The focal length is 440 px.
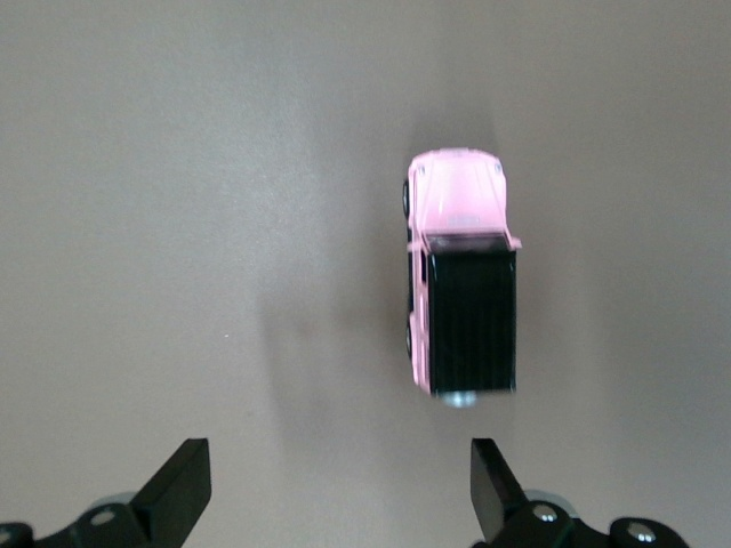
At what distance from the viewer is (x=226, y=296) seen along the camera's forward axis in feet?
0.805

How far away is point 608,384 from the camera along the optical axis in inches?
10.07

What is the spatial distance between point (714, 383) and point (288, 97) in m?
0.292

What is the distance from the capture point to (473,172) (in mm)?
199

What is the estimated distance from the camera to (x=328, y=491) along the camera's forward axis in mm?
261

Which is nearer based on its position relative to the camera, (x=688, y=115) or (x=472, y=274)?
(x=472, y=274)

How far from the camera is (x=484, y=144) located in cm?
23.8

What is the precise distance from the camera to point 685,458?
262 millimetres

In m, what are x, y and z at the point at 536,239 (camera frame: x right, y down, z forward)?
(0.093, -0.022, 0.245)

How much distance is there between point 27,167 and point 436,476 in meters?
0.285

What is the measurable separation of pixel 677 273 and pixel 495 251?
14.5 centimetres

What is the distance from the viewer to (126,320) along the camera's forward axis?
0.807 feet

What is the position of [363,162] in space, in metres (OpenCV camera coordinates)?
(-0.003, -0.062, 0.238)

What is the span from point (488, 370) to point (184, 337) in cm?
16.7

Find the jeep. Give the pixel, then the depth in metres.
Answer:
[463,287], 0.177 metres

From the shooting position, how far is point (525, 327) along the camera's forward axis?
0.822ft

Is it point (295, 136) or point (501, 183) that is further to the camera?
point (295, 136)

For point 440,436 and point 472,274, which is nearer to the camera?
point 472,274
